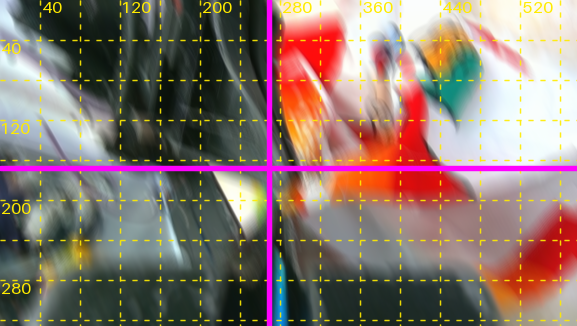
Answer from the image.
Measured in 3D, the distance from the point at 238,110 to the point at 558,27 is 10 in.
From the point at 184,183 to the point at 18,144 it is 19 in.
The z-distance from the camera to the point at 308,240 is 4 in.
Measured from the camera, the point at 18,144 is 27 in away.
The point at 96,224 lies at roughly 31 in from the camera.
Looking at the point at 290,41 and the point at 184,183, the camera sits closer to the point at 290,41.
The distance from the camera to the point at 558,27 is 9 in.
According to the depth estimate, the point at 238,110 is 6 in from the camera.
